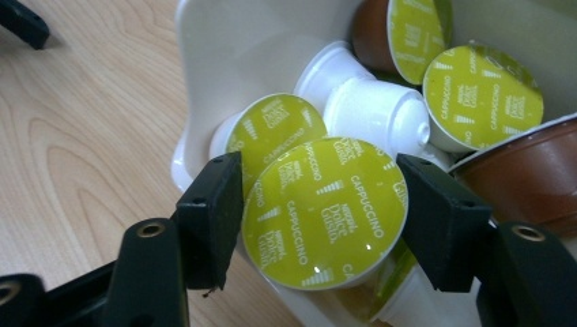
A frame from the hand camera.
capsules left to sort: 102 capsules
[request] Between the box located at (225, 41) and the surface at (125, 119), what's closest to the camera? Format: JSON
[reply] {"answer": "box located at (225, 41)"}
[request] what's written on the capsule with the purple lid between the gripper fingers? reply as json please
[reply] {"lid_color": "green", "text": "cappuccino", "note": "the lid is green, not purple"}
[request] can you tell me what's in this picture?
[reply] a black gripper is at a green-lidded coffee capsule over a pale container holding more capsules, on a light wood-look surface.
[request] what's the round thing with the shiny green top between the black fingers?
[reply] a coffee capsule
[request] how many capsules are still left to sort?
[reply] 102 capsules
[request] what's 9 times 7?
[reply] 63
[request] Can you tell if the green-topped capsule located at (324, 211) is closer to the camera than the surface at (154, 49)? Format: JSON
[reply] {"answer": true}
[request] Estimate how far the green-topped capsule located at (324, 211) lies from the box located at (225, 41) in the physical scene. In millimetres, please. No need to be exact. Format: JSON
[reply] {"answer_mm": 69}
